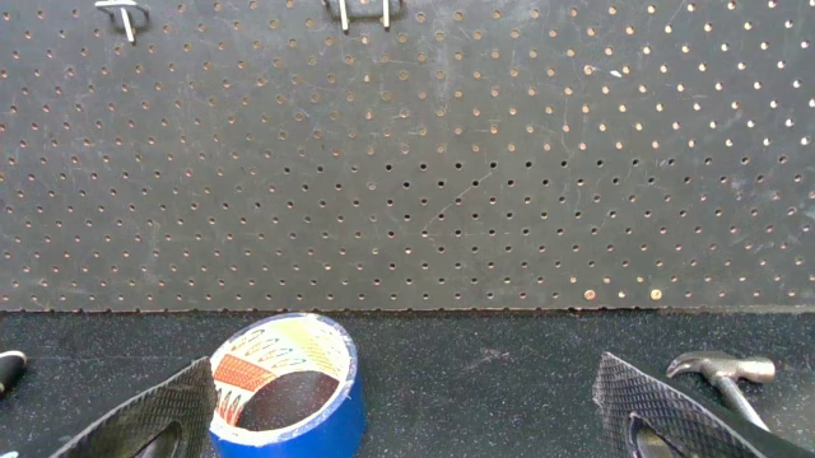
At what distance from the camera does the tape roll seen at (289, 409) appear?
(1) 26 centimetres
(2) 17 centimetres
(1) 26 centimetres
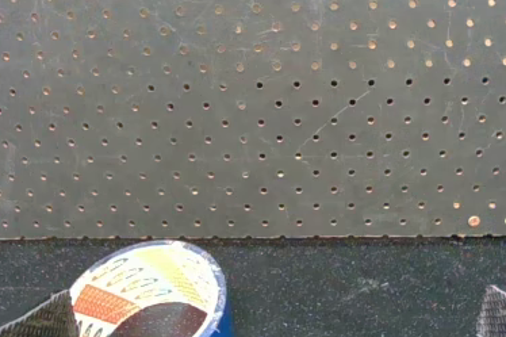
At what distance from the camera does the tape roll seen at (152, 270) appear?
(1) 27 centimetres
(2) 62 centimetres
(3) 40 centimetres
(1) 27 centimetres
